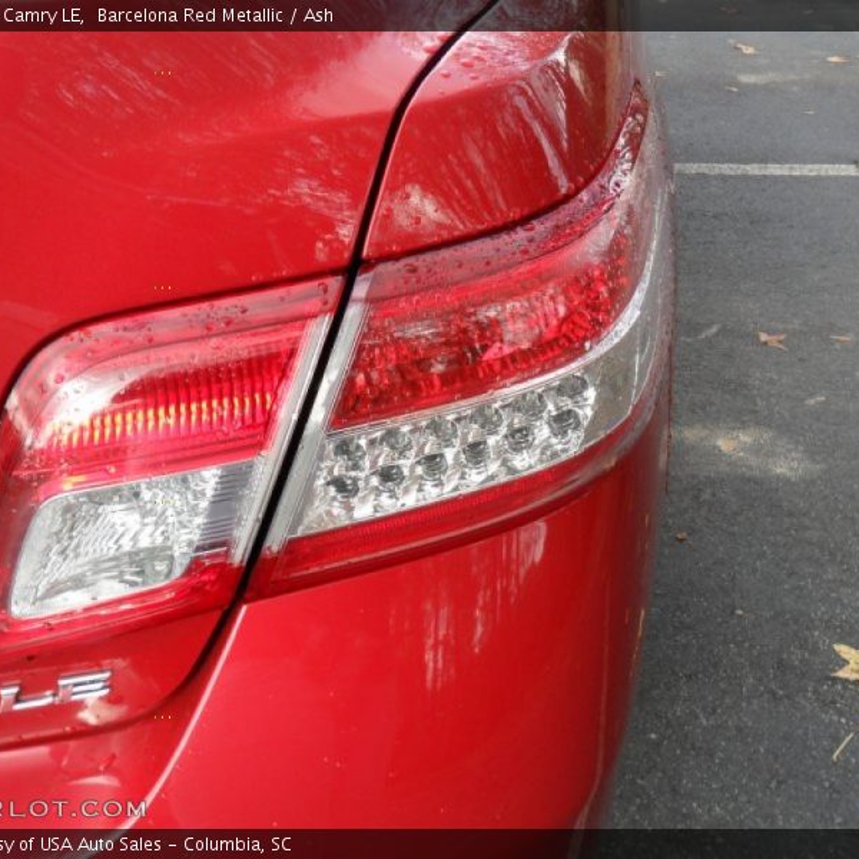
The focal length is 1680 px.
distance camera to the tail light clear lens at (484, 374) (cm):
110.0
